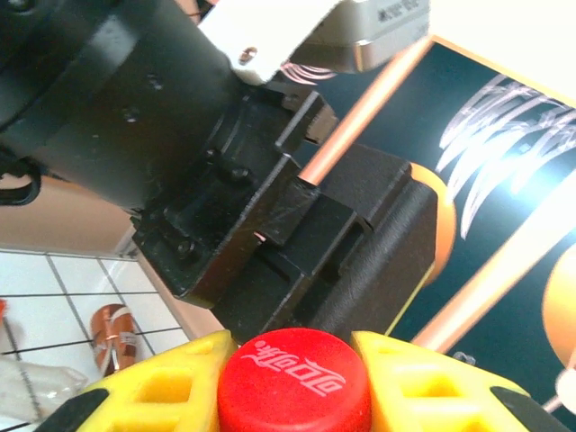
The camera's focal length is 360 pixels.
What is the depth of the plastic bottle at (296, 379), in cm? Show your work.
Physical size ~ 2.8 cm
Edge pixels: (220, 379), (367, 379)
Size in pixels = 367 - 220 = 147 px
Distance = focal length * physical size / size in pixels = 360 * 2.8 / 147 = 6.9 cm
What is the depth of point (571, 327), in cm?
47.2
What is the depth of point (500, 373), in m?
0.50
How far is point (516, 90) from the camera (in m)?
0.55
